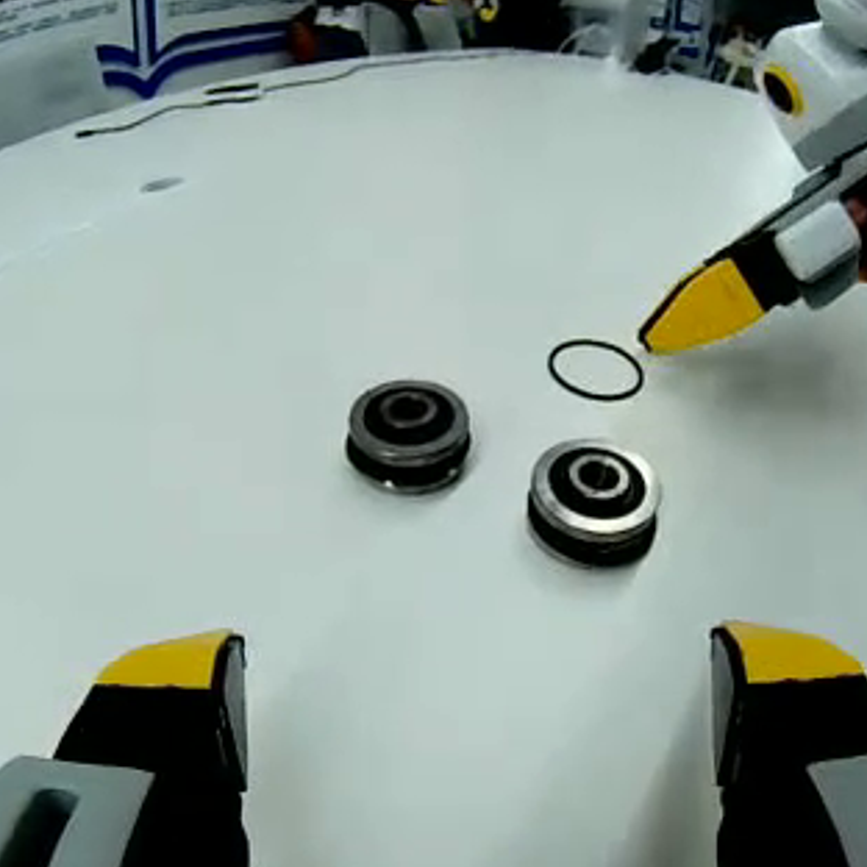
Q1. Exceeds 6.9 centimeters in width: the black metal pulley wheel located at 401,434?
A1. no

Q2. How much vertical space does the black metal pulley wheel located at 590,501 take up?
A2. roughly 2.2 centimeters

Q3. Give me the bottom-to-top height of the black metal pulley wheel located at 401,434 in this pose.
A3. roughly 2.2 centimeters

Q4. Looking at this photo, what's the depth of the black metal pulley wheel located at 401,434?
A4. roughly 19.3 centimeters

